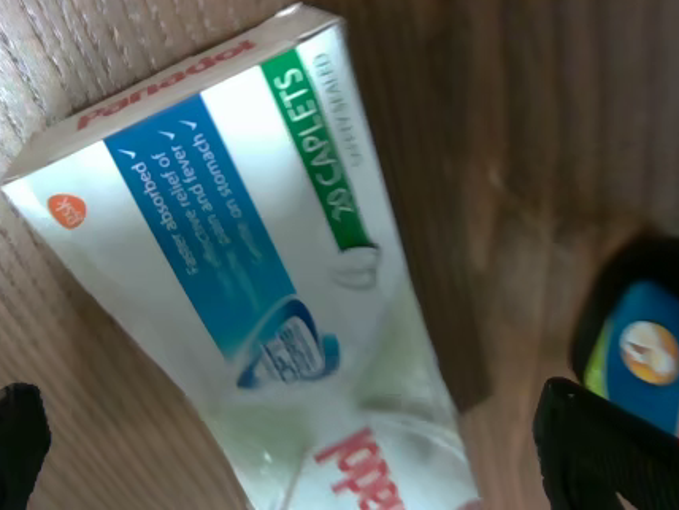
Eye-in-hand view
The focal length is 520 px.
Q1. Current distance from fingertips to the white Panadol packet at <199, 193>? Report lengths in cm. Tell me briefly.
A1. Measured at the fingertips, my distance to the white Panadol packet at <199, 193> is 4.6 centimetres.

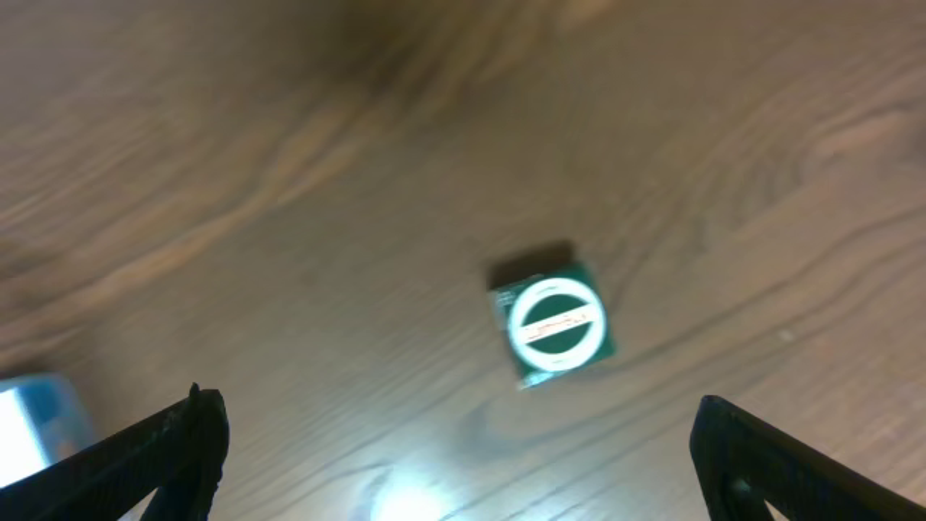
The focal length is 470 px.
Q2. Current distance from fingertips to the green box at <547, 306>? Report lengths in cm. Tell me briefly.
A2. Measured at the fingertips, my distance to the green box at <547, 306> is 19.6 centimetres.

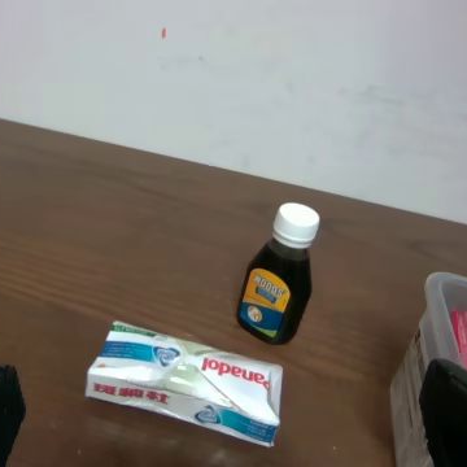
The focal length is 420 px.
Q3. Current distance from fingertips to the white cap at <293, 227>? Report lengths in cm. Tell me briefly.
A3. Measured at the fingertips, my distance to the white cap at <293, 227> is 20.6 centimetres.

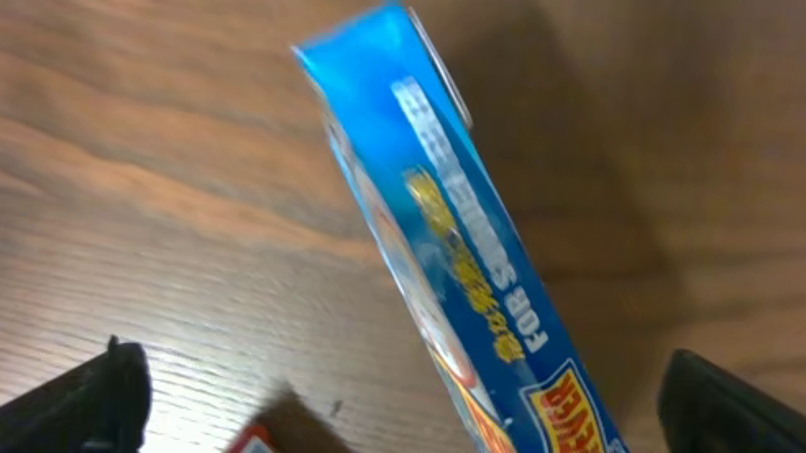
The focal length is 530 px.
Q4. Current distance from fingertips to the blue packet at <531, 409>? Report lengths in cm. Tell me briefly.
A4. Measured at the fingertips, my distance to the blue packet at <531, 409> is 2.8 centimetres.

